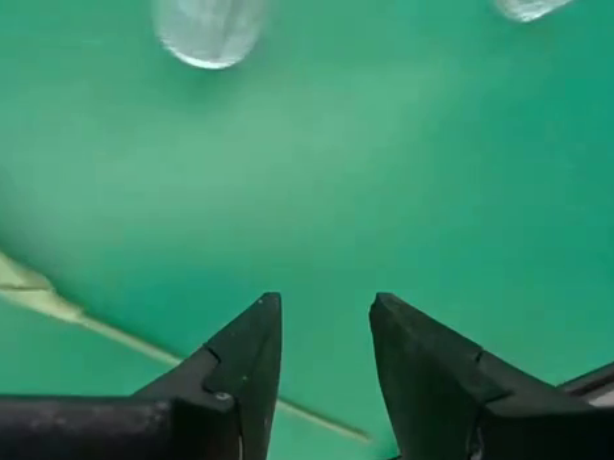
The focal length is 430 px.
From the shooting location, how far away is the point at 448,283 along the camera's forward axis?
0.948ft

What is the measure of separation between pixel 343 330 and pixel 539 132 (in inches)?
8.17

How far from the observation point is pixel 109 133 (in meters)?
0.223

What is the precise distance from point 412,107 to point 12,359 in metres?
0.278

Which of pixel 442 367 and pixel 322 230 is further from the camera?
pixel 322 230

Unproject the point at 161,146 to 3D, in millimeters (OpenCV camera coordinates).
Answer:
(-82, -47, 232)

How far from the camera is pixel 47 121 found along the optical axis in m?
0.213

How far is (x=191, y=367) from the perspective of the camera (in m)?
0.064

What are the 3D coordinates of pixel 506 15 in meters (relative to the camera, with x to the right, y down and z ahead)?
(0.144, -0.156, 0.320)

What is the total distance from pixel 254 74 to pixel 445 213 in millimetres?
152

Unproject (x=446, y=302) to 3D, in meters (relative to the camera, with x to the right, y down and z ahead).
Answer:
(0.091, 0.048, 0.287)

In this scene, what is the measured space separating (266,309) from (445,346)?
0.036 metres

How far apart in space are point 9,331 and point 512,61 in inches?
14.37

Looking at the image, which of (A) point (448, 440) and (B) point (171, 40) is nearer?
(A) point (448, 440)

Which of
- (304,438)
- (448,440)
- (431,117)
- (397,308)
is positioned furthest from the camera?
(431,117)

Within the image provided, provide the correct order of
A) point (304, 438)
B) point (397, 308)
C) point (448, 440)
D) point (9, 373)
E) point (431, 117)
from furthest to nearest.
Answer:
point (431, 117), point (304, 438), point (9, 373), point (397, 308), point (448, 440)

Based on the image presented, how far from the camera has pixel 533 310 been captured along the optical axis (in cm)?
31.1

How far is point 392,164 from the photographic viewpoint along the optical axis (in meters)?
0.283

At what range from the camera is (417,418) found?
0.252 ft

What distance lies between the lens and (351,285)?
26.7cm

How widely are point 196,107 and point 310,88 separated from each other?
0.237 feet

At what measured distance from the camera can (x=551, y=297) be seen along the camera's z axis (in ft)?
1.039

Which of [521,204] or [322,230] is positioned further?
[521,204]
